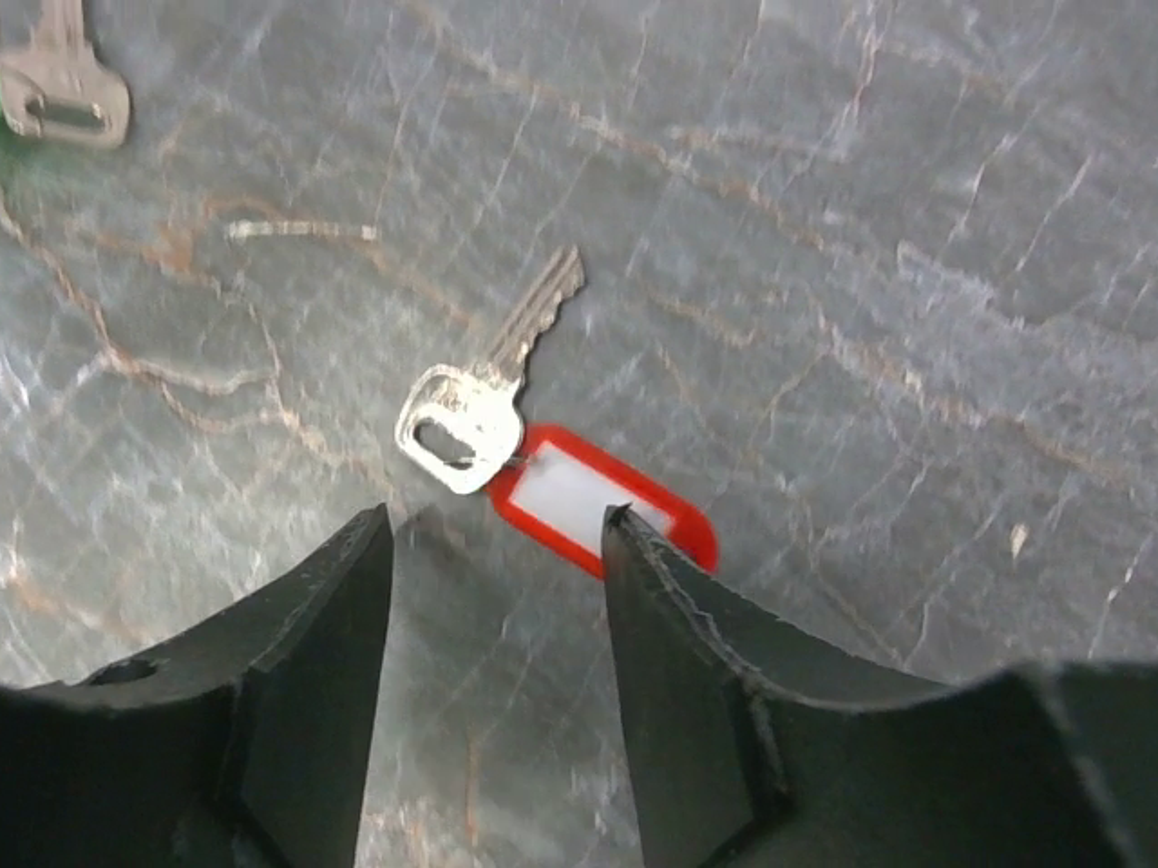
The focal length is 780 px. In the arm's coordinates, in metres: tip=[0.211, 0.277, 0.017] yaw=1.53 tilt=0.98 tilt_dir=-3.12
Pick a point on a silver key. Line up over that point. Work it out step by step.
Silver key: at (64, 98)
Spot straight below the gripper: (500, 523)
Offset right in the image: about -0.098 m
Offset up in the image: about 0.095 m
Image right, in the arm's axes = (cos(yaw), sin(yaw)) = (cos(1.53), sin(1.53)) = (0.041, 0.999)
Image up, in the arm's axes = (-sin(yaw), cos(yaw)) = (-0.999, 0.041)
Move = offset right * image right + offset up * image up = -0.098 * (0.041, 0.999) + 0.095 * (-0.999, 0.041) = (-0.099, -0.094) m
Target = tip + move = (0.211, 0.277) + (-0.099, -0.094) = (0.112, 0.183) m
Length of the move = sqrt((-0.099)^2 + (-0.094)^2) = 0.137 m
Lined up already (within 0.02 m)? 0.137 >= 0.02, so no
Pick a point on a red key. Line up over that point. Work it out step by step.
Red key: at (554, 489)
Spot straight below the gripper: (500, 523)
Offset right in the image: about 0.011 m
Offset up in the image: about 0.007 m
Image right, in the arm's axes = (cos(yaw), sin(yaw)) = (cos(1.53), sin(1.53)) = (0.041, 0.999)
Image up, in the arm's axes = (-sin(yaw), cos(yaw)) = (-0.999, 0.041)
Move = offset right * image right + offset up * image up = 0.011 * (0.041, 0.999) + 0.007 * (-0.999, 0.041) = (-0.007, 0.011) m
Target = tip + move = (0.211, 0.277) + (-0.007, 0.011) = (0.204, 0.288) m
Length of the move = sqrt((-0.007)^2 + 0.011^2) = 0.013 m
Lined up already (within 0.02 m)? 0.013 < 0.02, so yes
